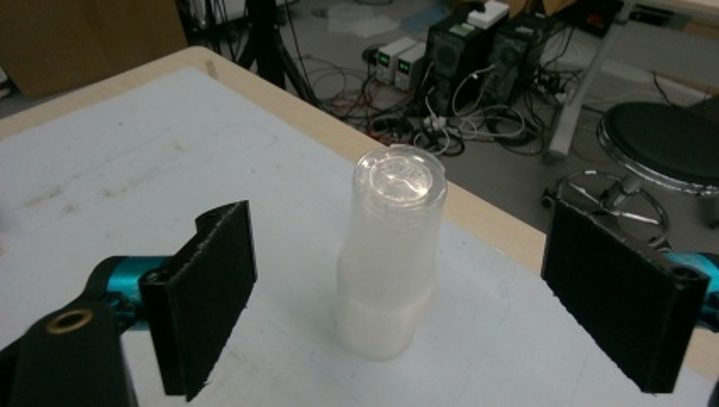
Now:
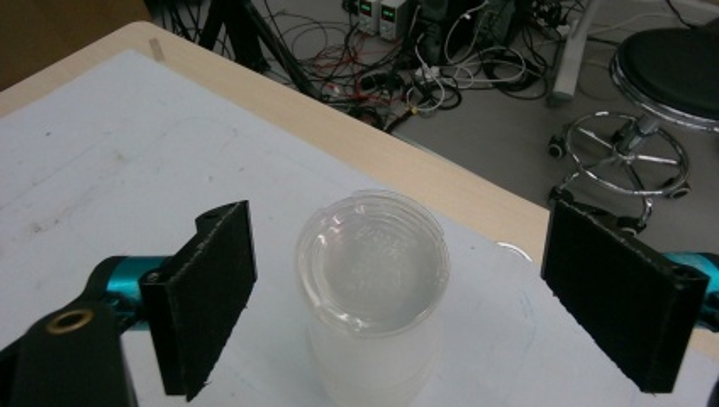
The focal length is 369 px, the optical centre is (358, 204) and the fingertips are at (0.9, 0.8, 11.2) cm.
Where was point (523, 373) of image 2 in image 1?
[497, 339]
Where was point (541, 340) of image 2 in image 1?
[514, 315]
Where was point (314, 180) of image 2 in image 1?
[337, 181]
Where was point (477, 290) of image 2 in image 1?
[465, 275]
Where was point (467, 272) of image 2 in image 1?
[457, 260]
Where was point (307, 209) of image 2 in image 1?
[331, 202]
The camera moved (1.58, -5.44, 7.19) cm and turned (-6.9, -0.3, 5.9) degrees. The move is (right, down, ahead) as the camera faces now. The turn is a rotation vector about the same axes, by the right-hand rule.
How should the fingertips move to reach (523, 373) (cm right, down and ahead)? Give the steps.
Match in image 1: (497, 339)
Lens distortion: small
With the camera's turn undone = (497, 339) rotated by (6.9, 0.3, -5.9) degrees = (505, 276)
Shift in y = 276 − 373 = -97 px
Pixels from centre = 276 − 204 = 72 px
Depth = (focal length × move down − pixels from centre × move ahead) ÷ shift = (369 × (-5.44) − 72 × 7.19) ÷ (-97) = (-2007.36 − 517.68) ÷ (-97) = -2525.04 ÷ (-97) = 26.0 cm
Right of the camera ≈ 11.8 cm
Down from the camera ≈ 12.1 cm
From the fingertips = (right, down, depth) − fingertips = (11.8, 12.1, 26.0) − (0.9, 0.8, 11.2) = (10.9, 11.3, 14.8) cm
Would closing now pinch that exact spot? no
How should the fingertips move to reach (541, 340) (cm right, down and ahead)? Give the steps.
Match in image 1: (514, 315)
Lens distortion: small
With the camera's turn undone = (514, 315) rotated by (6.9, 0.3, -5.9) degrees = (520, 252)
Shift in y = 252 − 340 = -88 px
Pixels from centre = 252 − 204 = 48 px
Depth = (focal length × move down − pixels from centre × move ahead) ÷ shift = (369 × (-5.44) − 48 × 7.19) ÷ (-88) = (-2007.36 − 345.12) ÷ (-88) = -2352.48 ÷ (-88) = 26.7 cm
Right of the camera ≈ 13.4 cm
Down from the camera ≈ 10.0 cm
From the fingertips = (right, down, depth) − fingertips = (13.4, 10.0, 26.7) − (0.9, 0.8, 11.2) = (12.5, 9.2, 15.5) cm
Would closing now pinch that exact spot? no
